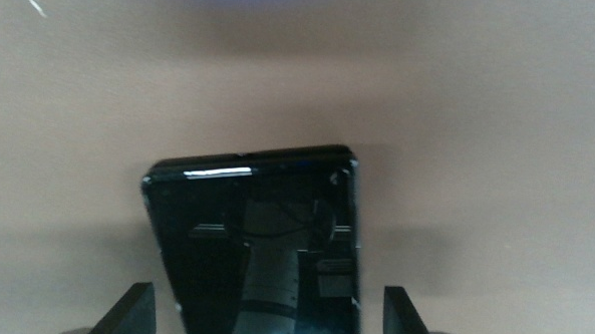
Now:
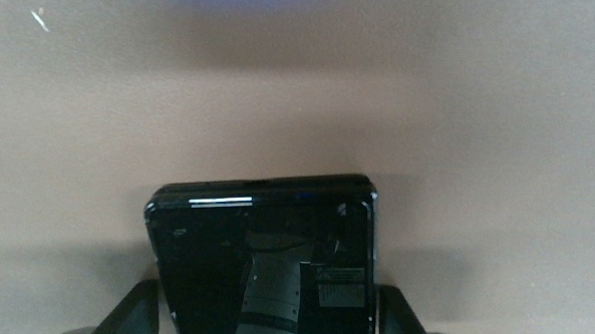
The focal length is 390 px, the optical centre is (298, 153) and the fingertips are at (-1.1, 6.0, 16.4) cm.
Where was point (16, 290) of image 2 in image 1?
[22, 267]
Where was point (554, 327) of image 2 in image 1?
[537, 300]
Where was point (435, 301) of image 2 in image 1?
[421, 277]
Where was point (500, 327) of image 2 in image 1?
[484, 302]
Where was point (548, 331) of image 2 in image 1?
[531, 304]
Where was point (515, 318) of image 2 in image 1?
[499, 293]
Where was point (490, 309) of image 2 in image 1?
[474, 284]
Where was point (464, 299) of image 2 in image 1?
[448, 275]
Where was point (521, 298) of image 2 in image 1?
[503, 272]
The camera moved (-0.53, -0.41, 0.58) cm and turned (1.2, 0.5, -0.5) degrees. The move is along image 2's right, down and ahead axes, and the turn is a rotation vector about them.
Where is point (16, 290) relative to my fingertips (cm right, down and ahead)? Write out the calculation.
In image 1: (22, 267)
Lens distortion: small
Corrected for the turn = (22, 267) rotated by (-1.2, -0.5, 0.5) degrees = (14, 274)
Parallax in y = 274 - 290 = -16 px
Pixels from centre = 274 - 153 = 121 px
Depth = (focal length × move down - pixels from centre × move ahead) / parallax = (390 × (-0.41) - 121 × 0.58) / (-16) = (-159.9 - 70.18) / (-16) = -230.08 / (-16) = 14.4 cm
Right of the camera ≈ -10.6 cm
Down from the camera ≈ 5.1 cm
From the fingertips = (right, down, depth) - fingertips = (-10.6, 5.1, 14.4) - (-1.1, 6.0, 16.4) = (-9.5, -0.9, -2.0) cm
If I closed now, would that point be between the fingertips? no
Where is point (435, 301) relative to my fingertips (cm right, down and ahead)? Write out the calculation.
In image 1: (421, 277)
Lens distortion: small
Corrected for the turn = (421, 277) rotated by (-1.2, -0.5, 0.5) degrees = (417, 287)
Parallax in x = 417 - 435 = -18 px
Pixels from centre = 417 - 298 = 119 px
Depth = (focal length × move right - pixels from centre × move ahead) / parallax = (390 × (-0.53) - 119 × 0.58) / (-18) = (-206.7 - 69.02) / (-18) = -275.72 / (-18) = 15.3 cm
Right of the camera = (x - centre x) × depth / focal length = (435 - 298) × 15.3 / 390 = 5.4 cm
Down from the camera = (y - centre y) × depth / focal length = (301 - 153) × 15.3 / 390 = 5.8 cm
From the fingertips = (right, down, depth) - fingertips = (5.4, 5.8, 15.3) - (-1.1, 6.0, 16.4) = (6.5, -0.2, -1.1) cm
If I closed now, would that point be between the fingertips? no
